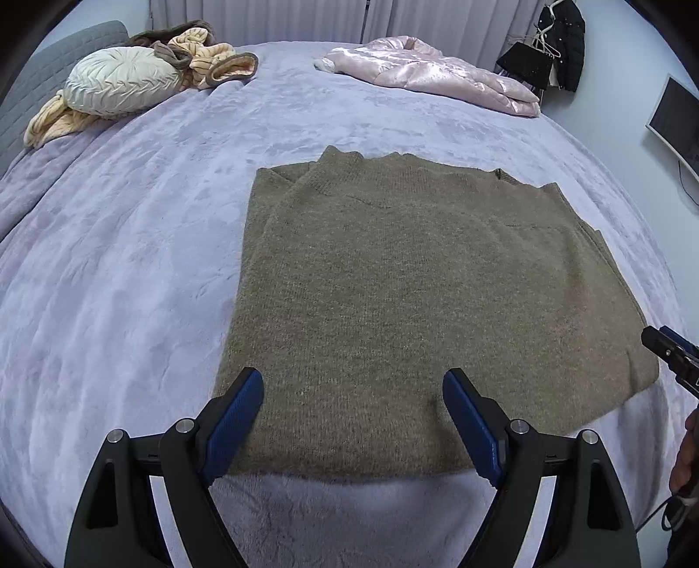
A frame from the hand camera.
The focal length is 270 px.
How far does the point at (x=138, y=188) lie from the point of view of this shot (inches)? The depth is 8.1 inches.
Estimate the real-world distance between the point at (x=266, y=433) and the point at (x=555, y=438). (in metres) approx 0.126 metres
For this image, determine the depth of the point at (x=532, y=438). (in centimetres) It's about 6.0 centimetres away.
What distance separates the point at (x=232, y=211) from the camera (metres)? 0.206 metres or so.
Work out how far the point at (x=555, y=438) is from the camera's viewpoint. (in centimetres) About 6.2 centimetres.
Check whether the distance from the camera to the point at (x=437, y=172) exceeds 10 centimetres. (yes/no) Yes.
